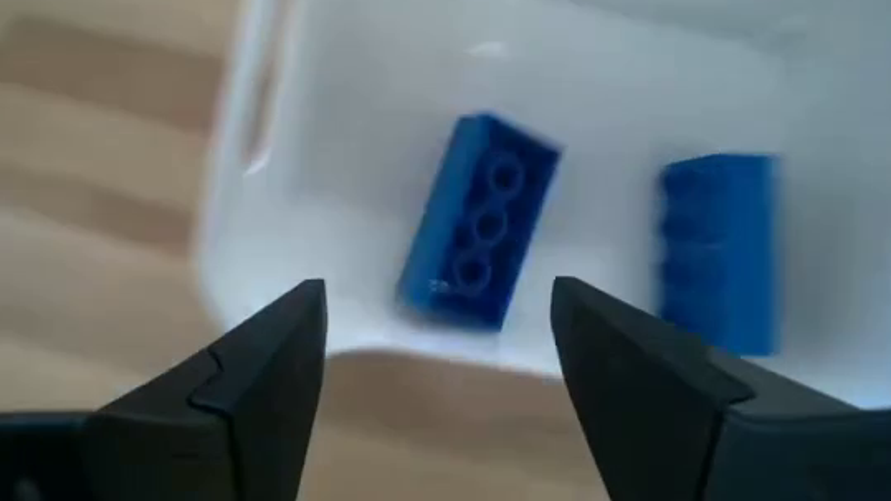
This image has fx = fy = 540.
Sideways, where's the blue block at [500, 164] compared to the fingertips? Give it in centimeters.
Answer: right 2.5 centimeters
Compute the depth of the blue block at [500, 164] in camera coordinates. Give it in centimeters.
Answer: about 17.7 centimeters
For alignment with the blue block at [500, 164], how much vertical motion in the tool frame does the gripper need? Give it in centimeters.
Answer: up 0.7 centimeters
